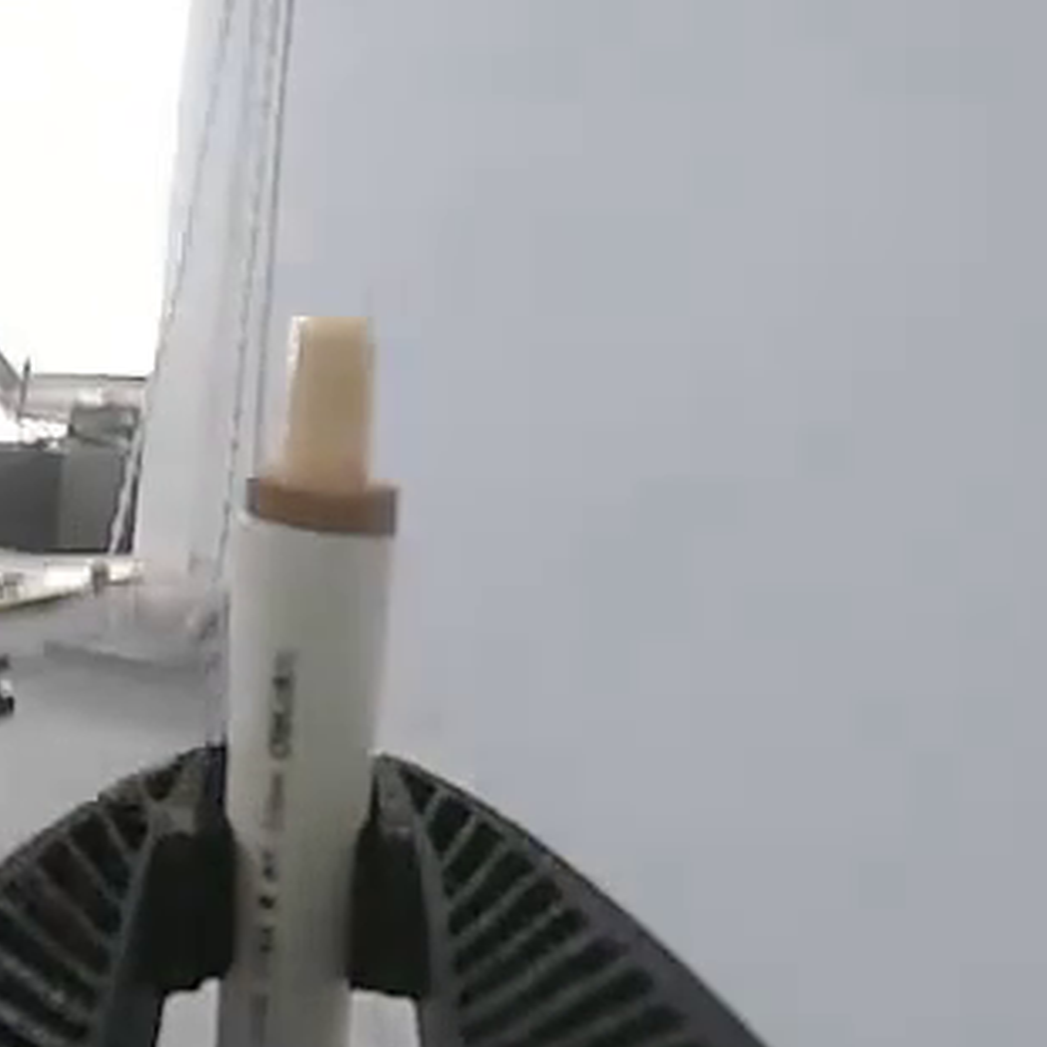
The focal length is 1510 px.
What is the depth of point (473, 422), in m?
0.555
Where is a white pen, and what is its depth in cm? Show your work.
Position in the image: (291, 617)
Endpoints: (226, 796), (367, 807)
Apparent size = √((367 − 226)² + (807 − 796)²) = 141 px
Real size ≈ 1.1 cm
Distance from the camera = focal length × real size ÷ apparent size = 1510 × 1.1 ÷ 141 = 11.8 cm
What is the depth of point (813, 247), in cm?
47.2
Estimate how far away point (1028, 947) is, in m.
0.408
